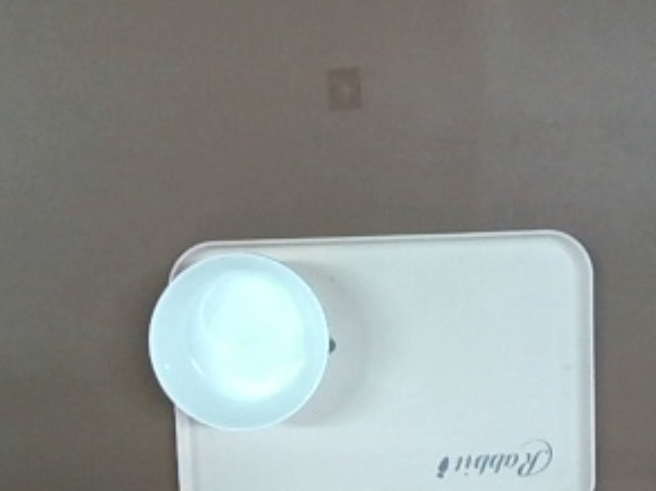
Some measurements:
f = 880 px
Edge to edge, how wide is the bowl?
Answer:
0.120 m.
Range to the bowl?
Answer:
0.617 m.
